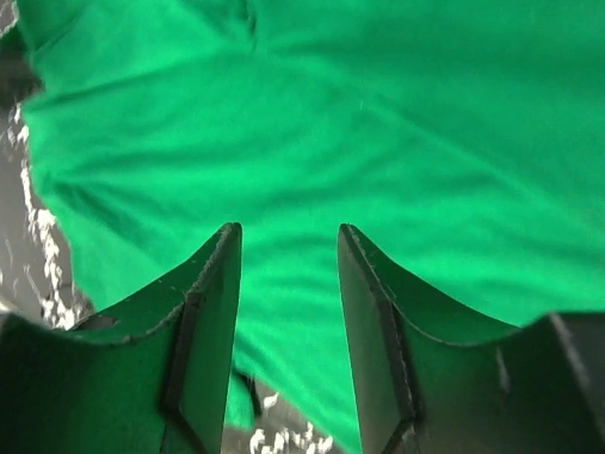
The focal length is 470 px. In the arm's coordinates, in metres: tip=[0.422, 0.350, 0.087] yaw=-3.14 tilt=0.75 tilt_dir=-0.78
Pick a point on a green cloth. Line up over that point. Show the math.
Green cloth: at (423, 62)
Spot straight below the gripper: (377, 168)
Error right in the picture: about 0.018 m
Error up in the picture: about 0.048 m
Picture right, in the arm's axes = (cos(yaw), sin(yaw)) = (cos(-3.14), sin(-3.14)) = (-1.000, -0.002)
Picture up, in the arm's axes = (-sin(yaw), cos(yaw)) = (0.002, -1.000)
Move = error right * picture right + error up * picture up = 0.018 * (-1.000, -0.002) + 0.048 * (0.002, -1.000) = (-0.018, -0.048) m
New position = tip + move = (0.422, 0.350) + (-0.018, -0.048) = (0.404, 0.302) m
Length of the move = sqrt((-0.018)^2 + (-0.048)^2) = 0.051 m
Already lined up (within 0.02 m)? 0.051 >= 0.02, so no
